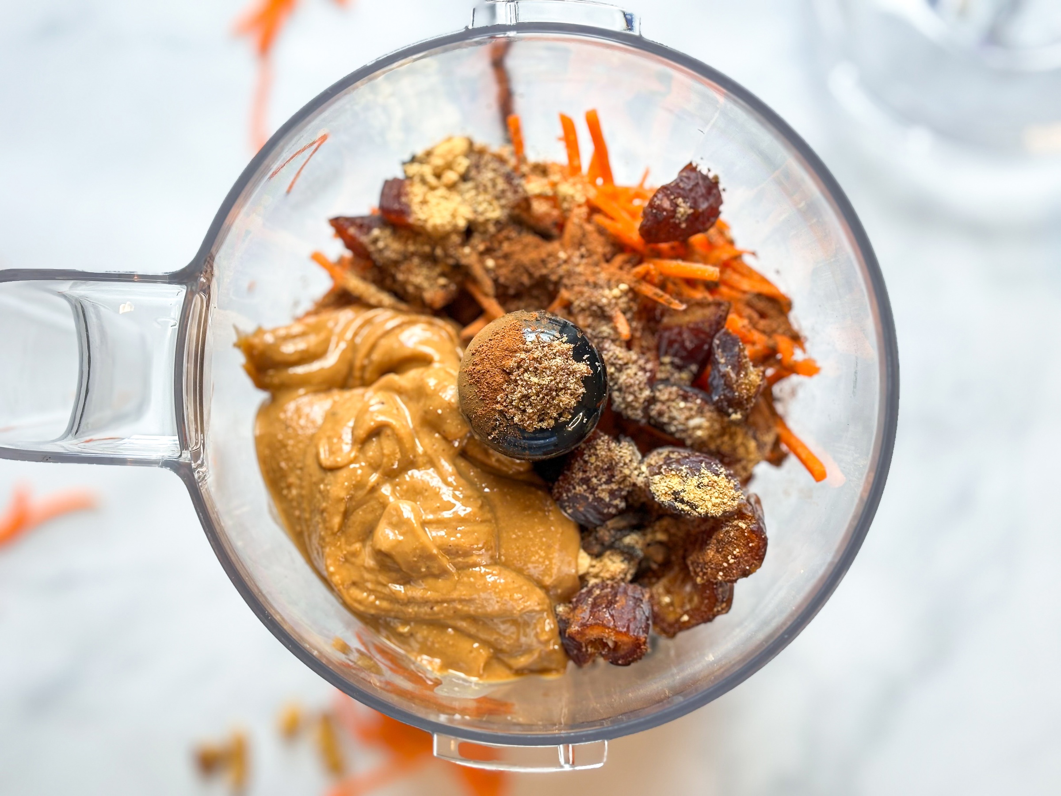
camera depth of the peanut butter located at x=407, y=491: 20 centimeters
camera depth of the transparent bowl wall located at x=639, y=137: 23 centimeters
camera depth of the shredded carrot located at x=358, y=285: 22 centimeters
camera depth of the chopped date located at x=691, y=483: 20 centimeters
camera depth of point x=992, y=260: 27 centimeters
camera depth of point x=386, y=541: 20 centimeters
